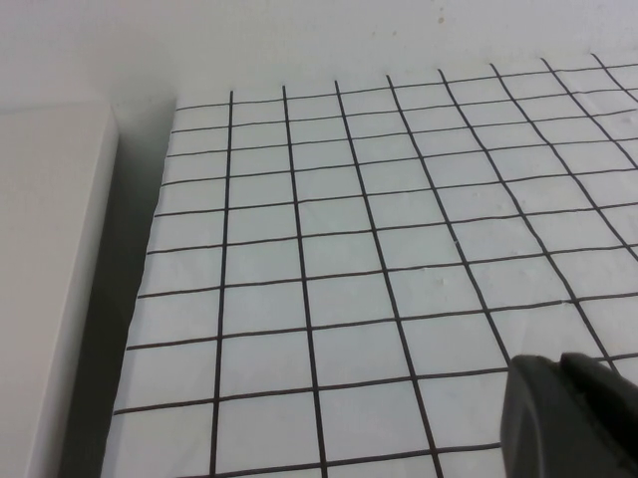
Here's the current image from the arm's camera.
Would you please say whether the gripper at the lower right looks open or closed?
It looks closed.
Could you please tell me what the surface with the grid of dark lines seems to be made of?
It seems to be made of white tiles with dark grout between them.
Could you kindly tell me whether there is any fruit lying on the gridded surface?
No, there is no fruit on it.
How far is point (481,288) away from the white panel at (49,278) (millimetres)? Roughly is fine.
They're about 282 millimeters apart.
